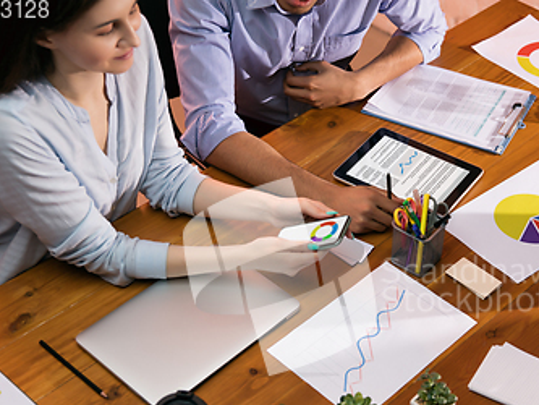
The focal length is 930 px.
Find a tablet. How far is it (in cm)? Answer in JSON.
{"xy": [408, 169], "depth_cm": 175.8}
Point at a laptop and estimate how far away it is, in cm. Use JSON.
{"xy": [185, 329], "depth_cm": 146.8}
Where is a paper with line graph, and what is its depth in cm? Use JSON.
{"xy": [373, 337], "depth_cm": 147.8}
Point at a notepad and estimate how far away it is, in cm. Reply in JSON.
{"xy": [525, 383], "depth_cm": 143.2}
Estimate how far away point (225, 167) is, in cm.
177.2
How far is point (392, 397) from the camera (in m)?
1.407
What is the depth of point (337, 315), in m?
1.510
